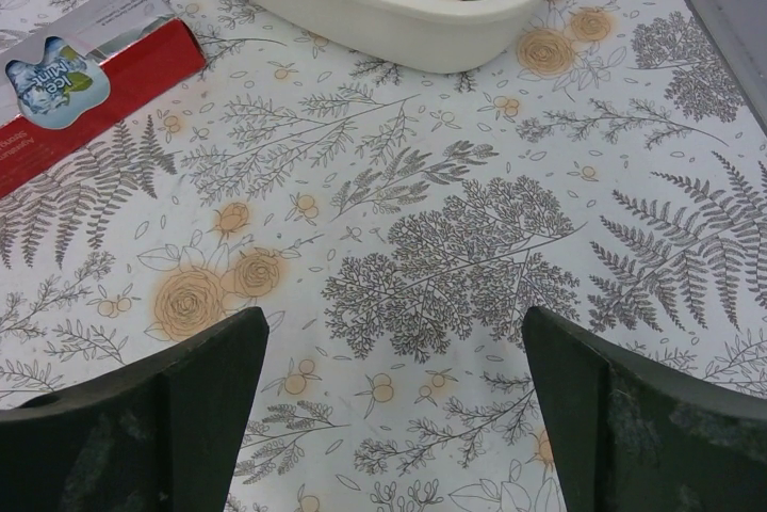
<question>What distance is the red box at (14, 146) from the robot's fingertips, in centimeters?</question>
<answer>26.2 cm</answer>
